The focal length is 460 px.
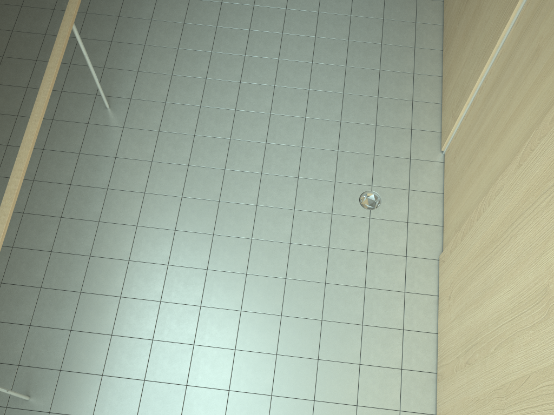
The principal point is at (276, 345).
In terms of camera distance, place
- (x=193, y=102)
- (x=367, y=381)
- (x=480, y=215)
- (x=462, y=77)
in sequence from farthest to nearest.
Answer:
1. (x=193, y=102)
2. (x=462, y=77)
3. (x=367, y=381)
4. (x=480, y=215)

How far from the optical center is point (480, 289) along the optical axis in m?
2.89

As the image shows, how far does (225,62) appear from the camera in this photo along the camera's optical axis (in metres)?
4.36

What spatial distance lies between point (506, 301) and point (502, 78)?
5.26ft

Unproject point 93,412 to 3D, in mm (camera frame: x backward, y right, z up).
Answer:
(-3402, -1359, -497)

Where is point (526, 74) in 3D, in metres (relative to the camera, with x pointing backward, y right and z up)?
(-2.67, 1.45, 1.57)

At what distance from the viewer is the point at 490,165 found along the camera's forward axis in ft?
9.98

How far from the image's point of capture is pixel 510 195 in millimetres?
2624

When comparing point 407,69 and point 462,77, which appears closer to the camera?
point 462,77

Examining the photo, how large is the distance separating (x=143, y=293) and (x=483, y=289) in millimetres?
2496

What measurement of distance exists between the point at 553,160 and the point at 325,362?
1.93 meters

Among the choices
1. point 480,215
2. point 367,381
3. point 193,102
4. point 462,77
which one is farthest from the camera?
point 193,102

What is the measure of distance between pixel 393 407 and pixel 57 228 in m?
3.09

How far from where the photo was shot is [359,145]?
4.12m

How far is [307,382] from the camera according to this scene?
11.5 feet

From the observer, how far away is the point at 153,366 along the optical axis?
3.51 meters

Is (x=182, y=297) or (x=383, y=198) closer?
(x=182, y=297)

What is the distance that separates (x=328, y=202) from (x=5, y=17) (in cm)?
371

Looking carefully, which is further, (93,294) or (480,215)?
(93,294)

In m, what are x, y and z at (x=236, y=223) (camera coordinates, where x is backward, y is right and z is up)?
(-3.87, -0.34, 1.02)

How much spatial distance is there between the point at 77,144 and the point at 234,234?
1669mm

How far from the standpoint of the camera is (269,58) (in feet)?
14.4

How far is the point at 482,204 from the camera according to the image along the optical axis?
302 cm
